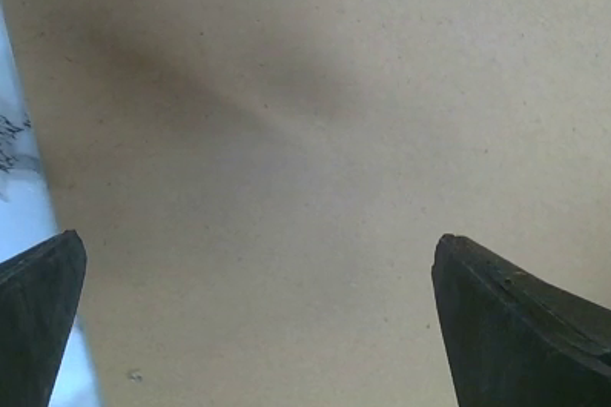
What lateral offset do the fingertips have to make up to be aligned with the brown backing board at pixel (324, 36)? Answer in centimetres. Tell me briefly. 1.7 cm to the right, approximately.
If we only count the gripper's forward direction, how far is the brown backing board from the fingertips? Answer in centimetres. Tell me briefly. 6.2 cm more.
